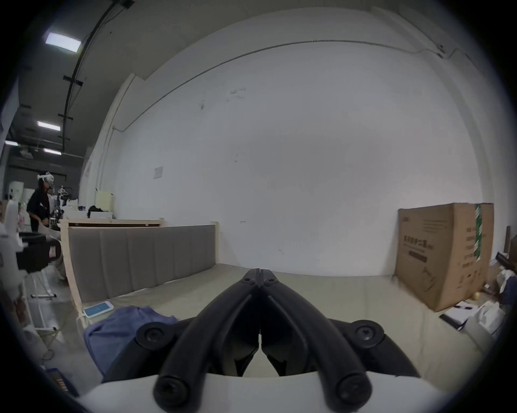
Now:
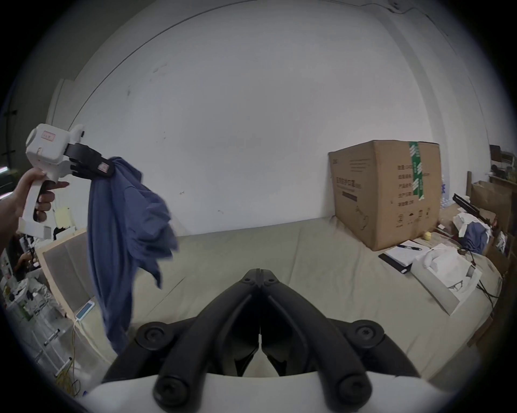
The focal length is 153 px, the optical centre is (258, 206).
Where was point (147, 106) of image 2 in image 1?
[222, 124]
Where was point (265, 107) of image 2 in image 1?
[346, 153]
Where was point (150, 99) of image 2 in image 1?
[226, 118]
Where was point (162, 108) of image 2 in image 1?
[238, 130]
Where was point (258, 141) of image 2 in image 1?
[335, 186]
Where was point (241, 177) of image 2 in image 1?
[311, 221]
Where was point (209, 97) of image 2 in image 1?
[290, 131]
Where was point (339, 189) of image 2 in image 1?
[406, 248]
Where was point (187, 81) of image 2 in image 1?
[267, 110]
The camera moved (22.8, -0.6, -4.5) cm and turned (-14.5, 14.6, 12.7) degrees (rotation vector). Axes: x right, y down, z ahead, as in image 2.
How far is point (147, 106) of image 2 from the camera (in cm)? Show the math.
Same point in image 1: (222, 124)
Lens distortion: too large to triangulate
Depth by eye ~ 108.6 cm
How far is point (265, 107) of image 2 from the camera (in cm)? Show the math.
Same point in image 1: (346, 153)
Lens distortion: too large to triangulate
Depth by eye ~ 102.5 cm
